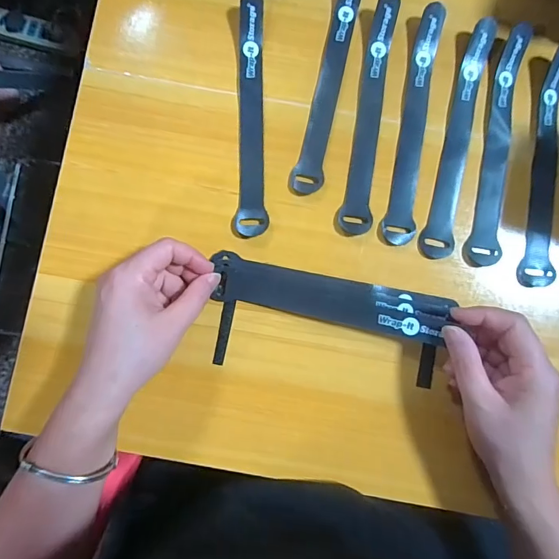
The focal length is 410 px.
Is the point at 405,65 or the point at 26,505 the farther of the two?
the point at 405,65

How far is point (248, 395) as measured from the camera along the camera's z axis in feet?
1.09

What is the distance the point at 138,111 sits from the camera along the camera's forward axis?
0.34 metres

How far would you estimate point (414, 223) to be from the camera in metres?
0.33

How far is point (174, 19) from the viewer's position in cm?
35.6

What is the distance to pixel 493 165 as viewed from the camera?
0.34 metres

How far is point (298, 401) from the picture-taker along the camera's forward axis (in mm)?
332

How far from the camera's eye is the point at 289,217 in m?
0.33

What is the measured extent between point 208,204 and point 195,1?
0.620 ft

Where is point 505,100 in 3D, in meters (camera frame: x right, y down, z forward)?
(0.196, -0.155, 0.342)

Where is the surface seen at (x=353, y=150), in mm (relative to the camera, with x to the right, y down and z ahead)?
(62, -108, 338)

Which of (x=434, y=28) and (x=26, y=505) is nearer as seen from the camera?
(x=26, y=505)

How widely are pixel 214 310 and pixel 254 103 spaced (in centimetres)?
17.8

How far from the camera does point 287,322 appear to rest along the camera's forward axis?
33.2 centimetres

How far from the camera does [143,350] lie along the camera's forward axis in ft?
0.89

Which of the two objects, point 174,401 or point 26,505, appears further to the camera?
point 174,401

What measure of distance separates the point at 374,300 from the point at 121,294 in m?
0.19

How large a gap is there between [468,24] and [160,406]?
1.363ft

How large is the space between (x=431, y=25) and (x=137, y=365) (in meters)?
0.36

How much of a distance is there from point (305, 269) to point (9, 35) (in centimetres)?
99.4

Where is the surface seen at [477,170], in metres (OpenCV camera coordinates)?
(0.167, -0.092, 0.337)
